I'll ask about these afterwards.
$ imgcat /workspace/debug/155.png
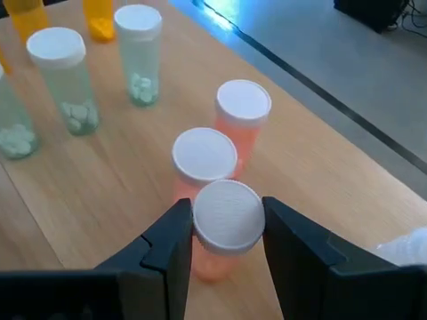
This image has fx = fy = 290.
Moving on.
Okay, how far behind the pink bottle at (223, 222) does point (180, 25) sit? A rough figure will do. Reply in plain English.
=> Roughly 17 cm.
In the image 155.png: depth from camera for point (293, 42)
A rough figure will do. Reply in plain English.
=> About 210 cm.
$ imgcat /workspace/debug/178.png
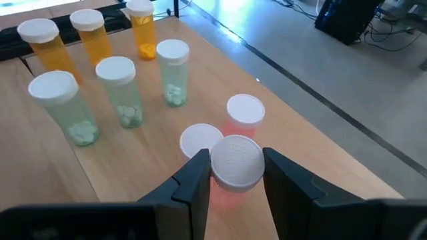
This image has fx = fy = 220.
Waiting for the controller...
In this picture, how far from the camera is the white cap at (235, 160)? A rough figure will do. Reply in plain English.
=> The depth is 10 cm.
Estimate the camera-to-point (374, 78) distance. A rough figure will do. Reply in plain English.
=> Around 201 cm.
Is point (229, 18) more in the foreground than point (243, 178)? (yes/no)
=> no
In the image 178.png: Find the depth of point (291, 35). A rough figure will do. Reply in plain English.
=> I'd estimate 233 cm.
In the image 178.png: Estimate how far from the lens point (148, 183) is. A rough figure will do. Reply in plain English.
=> The depth is 17 cm.
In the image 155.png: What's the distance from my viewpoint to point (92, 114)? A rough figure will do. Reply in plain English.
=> Close to 18 cm.
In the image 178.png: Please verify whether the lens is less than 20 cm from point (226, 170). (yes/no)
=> yes
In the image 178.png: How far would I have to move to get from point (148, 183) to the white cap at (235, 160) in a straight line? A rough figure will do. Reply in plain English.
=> Roughly 10 cm.
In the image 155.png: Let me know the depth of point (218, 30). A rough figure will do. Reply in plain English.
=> 207 cm from the camera.
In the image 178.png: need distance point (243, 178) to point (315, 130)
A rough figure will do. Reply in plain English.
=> My estimate is 15 cm.
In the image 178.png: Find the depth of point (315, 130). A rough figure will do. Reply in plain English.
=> It's roughly 22 cm from the lens.
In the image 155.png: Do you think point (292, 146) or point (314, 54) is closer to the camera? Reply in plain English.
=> Pretty sure it's point (292, 146).
